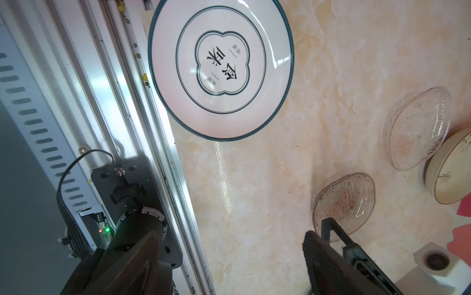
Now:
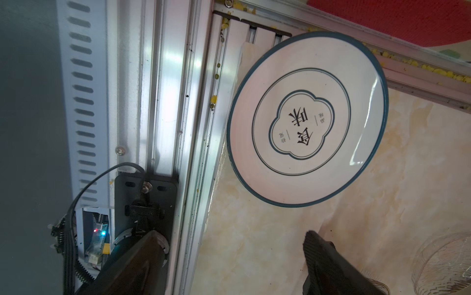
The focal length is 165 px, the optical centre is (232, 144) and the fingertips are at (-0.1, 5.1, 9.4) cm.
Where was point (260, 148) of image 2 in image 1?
[197, 99]
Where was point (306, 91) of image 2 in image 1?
[211, 31]
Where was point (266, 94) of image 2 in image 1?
[178, 49]
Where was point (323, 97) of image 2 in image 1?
[229, 30]
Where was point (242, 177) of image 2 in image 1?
[195, 131]
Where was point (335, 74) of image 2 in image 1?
[228, 5]
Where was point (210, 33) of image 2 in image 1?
[111, 19]
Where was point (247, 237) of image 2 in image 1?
[227, 182]
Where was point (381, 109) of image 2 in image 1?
[280, 16]
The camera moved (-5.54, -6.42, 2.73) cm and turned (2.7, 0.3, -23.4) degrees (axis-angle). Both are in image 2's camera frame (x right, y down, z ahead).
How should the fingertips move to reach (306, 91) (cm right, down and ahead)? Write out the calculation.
In image 1: (211, 31)
Lens distortion: small
Corrected for the turn = (211, 31) rotated by (-2.7, -0.3, 23.4) degrees = (254, 43)
Parallax in x = 254 − 306 = -52 px
Pixels from centre = 254 − 232 = 22 px
Depth = (focal length × move right − pixels from centre × move ahead) ÷ parallax = (165 × (-5.54) − 22 × 2.73) ÷ (-52) = (-914.1 − 60.06) ÷ (-52) = -974.16 ÷ (-52) = 18.7 cm
Right of the camera ≈ 8.4 cm
Down from the camera ≈ -5.6 cm
Offset = (right, down, depth) − fingertips = (8.4, -5.6, 18.7) − (-0.1, 5.1, 9.4) = (8.5, -10.7, 9.3) cm
Would the fingertips close on that exact spot? no
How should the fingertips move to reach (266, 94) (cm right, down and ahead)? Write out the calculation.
In image 1: (178, 49)
Lens distortion: small
Corrected for the turn = (178, 49) rotated by (-2.7, -0.3, 23.4) degrees = (218, 46)
Parallax in x = 218 − 266 = -48 px
Pixels from centre = 218 − 232 = -14 px
Depth = (focal length × move right − pixels from centre × move ahead) ÷ parallax = (165 × (-5.54) − (-14) × 2.73) ÷ (-48) = (-914.1 − (-38.22)) ÷ (-48) = -875.88 ÷ (-48) = 18.2 cm
Right of the camera ≈ 3.8 cm
Down from the camera ≈ -5.1 cm
Offset = (right, down, depth) − fingertips = (3.8, -5.1, 18.2) − (-0.1, 5.1, 9.4) = (3.9, -10.2, 8.8) cm
Would the fingertips close on that exact spot? no
